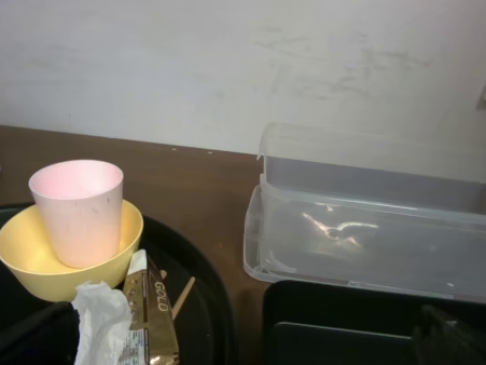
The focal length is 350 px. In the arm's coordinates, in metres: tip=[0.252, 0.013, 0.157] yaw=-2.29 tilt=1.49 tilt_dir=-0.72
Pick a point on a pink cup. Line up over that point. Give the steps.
Pink cup: at (75, 187)
Spot straight below the gripper: below the picture
Error right in the picture ~ -0.155 m
Error up in the picture ~ 0.227 m
Picture right, in the arm's axes = (cos(yaw), sin(yaw)) = (cos(-2.29), sin(-2.29)) = (-0.659, -0.752)
Picture up, in the arm's axes = (-sin(yaw), cos(yaw)) = (0.752, -0.659)
Move = error right * picture right + error up * picture up = -0.155 * (-0.659, -0.752) + 0.227 * (0.752, -0.659) = (0.273, -0.033) m
Goal = tip + move = (0.252, 0.013) + (0.273, -0.033) = (0.525, -0.020) m
Length of the move = sqrt(0.273**2 + (-0.033)**2) = 0.275 m
Already lined up (within 0.02 m)? 0.275 >= 0.02, so no
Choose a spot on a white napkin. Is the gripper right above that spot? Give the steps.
White napkin: at (99, 302)
Spot straight below the gripper: below the picture
Error right in the picture ~ -0.085 m
Error up in the picture ~ 0.093 m
Picture right, in the arm's axes = (cos(yaw), sin(yaw)) = (cos(-2.29), sin(-2.29)) = (-0.659, -0.752)
Picture up, in the arm's axes = (-sin(yaw), cos(yaw)) = (0.752, -0.659)
Move = error right * picture right + error up * picture up = -0.085 * (-0.659, -0.752) + 0.093 * (0.752, -0.659) = (0.126, 0.003) m
Goal = tip + move = (0.252, 0.013) + (0.126, 0.003) = (0.378, 0.016) m
Length of the move = sqrt(0.126**2 + 0.003**2) = 0.126 m
Lined up (within 0.02 m)? 0.126 >= 0.02, so no
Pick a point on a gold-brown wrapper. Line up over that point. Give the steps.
Gold-brown wrapper: at (150, 357)
Spot straight below the gripper: below the picture
Error right in the picture ~ -0.049 m
Error up in the picture ~ 0.076 m
Picture right, in the arm's axes = (cos(yaw), sin(yaw)) = (cos(-2.29), sin(-2.29)) = (-0.659, -0.752)
Picture up, in the arm's axes = (-sin(yaw), cos(yaw)) = (0.752, -0.659)
Move = error right * picture right + error up * picture up = -0.049 * (-0.659, -0.752) + 0.076 * (0.752, -0.659) = (0.089, -0.013) m
Goal = tip + move = (0.252, 0.013) + (0.089, -0.013) = (0.341, 0.000) m
Length of the move = sqrt(0.089**2 + (-0.013)**2) = 0.090 m
Already lined up (within 0.02 m)? 0.090 >= 0.02, so no
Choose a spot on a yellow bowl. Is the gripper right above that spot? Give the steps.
Yellow bowl: at (51, 280)
Spot straight below the gripper: below the picture
Error right in the picture ~ -0.138 m
Error up in the picture ~ 0.133 m
Picture right, in the arm's axes = (cos(yaw), sin(yaw)) = (cos(-2.29), sin(-2.29)) = (-0.659, -0.752)
Picture up, in the arm's axes = (-sin(yaw), cos(yaw)) = (0.752, -0.659)
Move = error right * picture right + error up * picture up = -0.138 * (-0.659, -0.752) + 0.133 * (0.752, -0.659) = (0.191, 0.016) m
Goal = tip + move = (0.252, 0.013) + (0.191, 0.016) = (0.443, 0.029) m
Length of the move = sqrt(0.191**2 + 0.016**2) = 0.192 m
Lined up (within 0.02 m)? 0.192 >= 0.02, so no
